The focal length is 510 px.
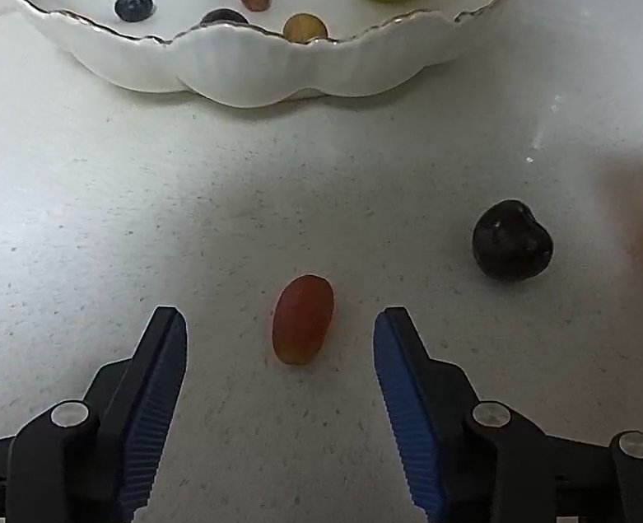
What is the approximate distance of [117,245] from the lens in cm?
18.1

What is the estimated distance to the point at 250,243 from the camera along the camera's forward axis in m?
0.184

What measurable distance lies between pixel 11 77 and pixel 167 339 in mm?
236

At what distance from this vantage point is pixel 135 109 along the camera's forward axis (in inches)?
8.81

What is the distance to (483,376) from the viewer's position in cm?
15.7

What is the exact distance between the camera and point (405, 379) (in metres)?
0.095

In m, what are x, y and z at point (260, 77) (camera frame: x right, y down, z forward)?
(-0.021, -0.064, 0.168)

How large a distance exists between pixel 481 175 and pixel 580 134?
6.7cm

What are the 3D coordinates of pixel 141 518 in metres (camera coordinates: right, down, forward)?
(-0.051, 0.078, 0.129)

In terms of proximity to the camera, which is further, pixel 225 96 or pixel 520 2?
pixel 520 2

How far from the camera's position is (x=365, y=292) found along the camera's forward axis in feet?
0.571

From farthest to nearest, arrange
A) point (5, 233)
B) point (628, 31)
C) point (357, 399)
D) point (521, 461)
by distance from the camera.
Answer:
point (628, 31) → point (5, 233) → point (357, 399) → point (521, 461)

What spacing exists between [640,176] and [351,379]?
0.169m

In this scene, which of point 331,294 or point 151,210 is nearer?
point 331,294

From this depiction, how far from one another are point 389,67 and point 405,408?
0.428 feet

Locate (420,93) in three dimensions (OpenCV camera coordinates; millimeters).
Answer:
(49, -80, 233)

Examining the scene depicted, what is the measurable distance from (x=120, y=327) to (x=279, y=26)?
0.584 feet

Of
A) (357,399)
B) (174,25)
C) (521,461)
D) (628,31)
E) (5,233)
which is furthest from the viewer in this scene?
(628,31)

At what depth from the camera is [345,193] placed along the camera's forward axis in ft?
0.650

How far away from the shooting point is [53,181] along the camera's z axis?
0.648 feet

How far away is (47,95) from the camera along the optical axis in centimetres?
23.0

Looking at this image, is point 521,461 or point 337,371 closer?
point 521,461

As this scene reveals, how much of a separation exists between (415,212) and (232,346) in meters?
0.085
